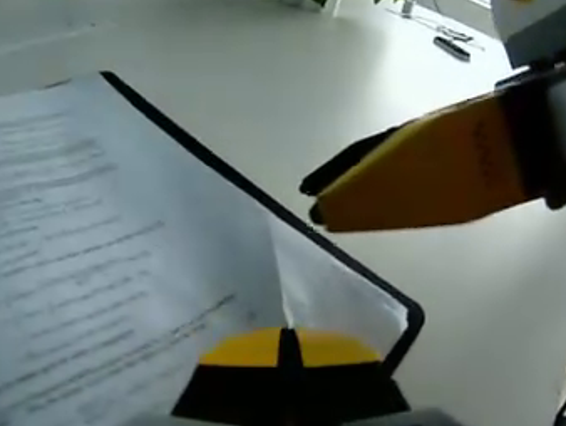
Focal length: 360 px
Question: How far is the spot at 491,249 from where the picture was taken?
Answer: 8.0 in.

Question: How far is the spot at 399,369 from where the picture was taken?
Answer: 5.4 in.

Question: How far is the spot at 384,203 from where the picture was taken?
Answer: 2.9 in.

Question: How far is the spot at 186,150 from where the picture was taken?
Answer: 8.2 in.

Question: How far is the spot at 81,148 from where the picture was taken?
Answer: 7.3 in.

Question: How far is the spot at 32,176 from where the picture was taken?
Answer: 6.2 in.

